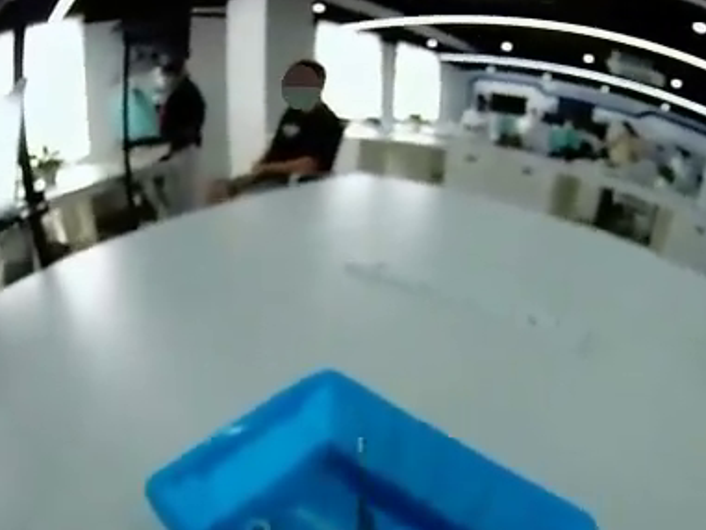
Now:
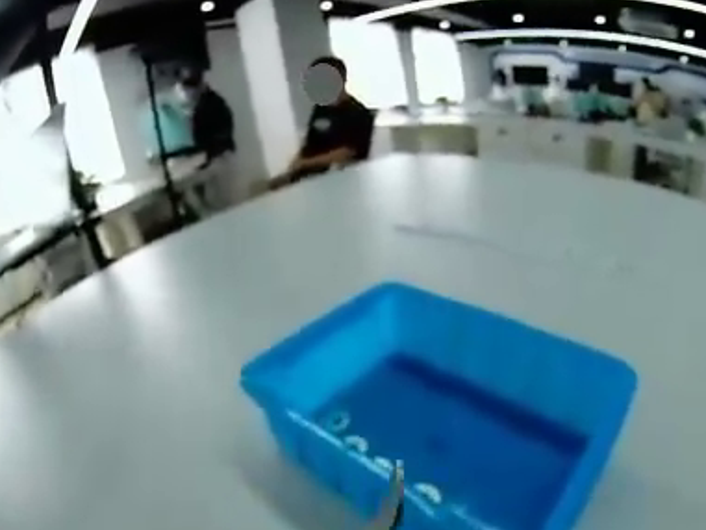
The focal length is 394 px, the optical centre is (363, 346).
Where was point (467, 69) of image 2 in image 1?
[446, 90]
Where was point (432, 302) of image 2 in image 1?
[375, 405]
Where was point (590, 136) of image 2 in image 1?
[560, 173]
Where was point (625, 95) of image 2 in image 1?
[599, 135]
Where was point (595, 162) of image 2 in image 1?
[561, 200]
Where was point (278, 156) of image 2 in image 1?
[243, 157]
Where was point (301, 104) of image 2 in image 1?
[274, 106]
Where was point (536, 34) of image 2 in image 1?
[521, 64]
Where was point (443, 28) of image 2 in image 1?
[430, 47]
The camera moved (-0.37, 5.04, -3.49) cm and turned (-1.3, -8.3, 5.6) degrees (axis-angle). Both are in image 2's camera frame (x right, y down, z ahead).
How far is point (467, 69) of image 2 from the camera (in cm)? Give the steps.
In image 1: (446, 90)
Lens distortion: too large to triangulate
Depth by eye ≈ 441.2 cm
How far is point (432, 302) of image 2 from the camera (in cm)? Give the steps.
In image 1: (375, 405)
Lens distortion: small
Without the rotation = (375, 405) rotated by (1.3, 8.3, -5.6) degrees = (438, 392)
Parallax in y = 392 − 302 = 90 px
Pixels from centre = 392 − 346 = 46 px
Depth = (focal length × move down − pixels from centre × move ahead) / parallax = (394 × 5.04 − 46 × (-3.49)) / 90 = (1985.76 − (-160.54)) / 90 = 2146.3 / 90 = 23.8 cm
